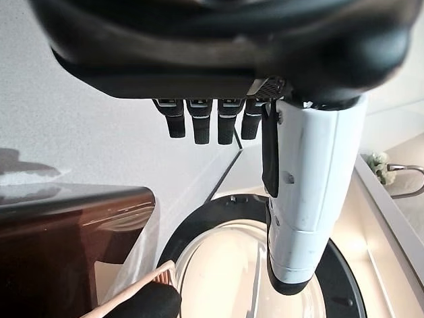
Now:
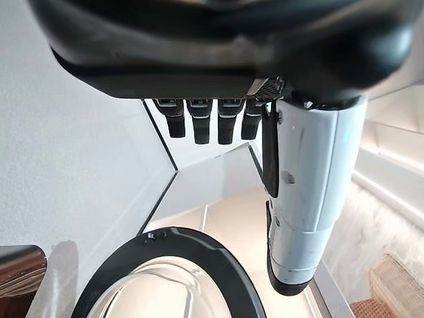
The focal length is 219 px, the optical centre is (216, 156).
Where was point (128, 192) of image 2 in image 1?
[199, 163]
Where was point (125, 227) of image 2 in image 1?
[195, 194]
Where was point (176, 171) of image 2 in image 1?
[240, 150]
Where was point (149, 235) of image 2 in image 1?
[232, 198]
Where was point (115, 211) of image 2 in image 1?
[188, 178]
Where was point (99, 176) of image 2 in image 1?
[177, 145]
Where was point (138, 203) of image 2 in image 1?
[207, 174]
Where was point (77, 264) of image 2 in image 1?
[159, 217]
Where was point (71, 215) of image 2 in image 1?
[156, 175]
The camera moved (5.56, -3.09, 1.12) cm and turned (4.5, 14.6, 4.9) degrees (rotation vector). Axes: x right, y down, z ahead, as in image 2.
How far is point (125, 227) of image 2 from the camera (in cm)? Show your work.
In image 1: (195, 194)
Lens distortion: small
With the camera's turn undone = (195, 194) rotated by (-4.5, -14.6, -4.9) degrees = (140, 219)
Disparity in x = 140 - 125 = 15 px
Pixels from centre = 140 - 216 = -76 px
Depth = (focal length * move right - pixels from centre * move ahead) / disparity = (219 * 5.56 - (-76) * 1.12) / 15 = (1217.64 - (-85.12)) / 15 = 1302.76 / 15 = 86.9 cm
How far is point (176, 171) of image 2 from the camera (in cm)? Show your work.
In image 1: (240, 150)
Lens distortion: small
With the camera's turn undone = (240, 150) rotated by (-4.5, -14.6, -4.9) degrees = (184, 168)
Disparity in x = 184 - 176 = 8 px, too small to triangulate
Depth by eye ~ 147.1 cm
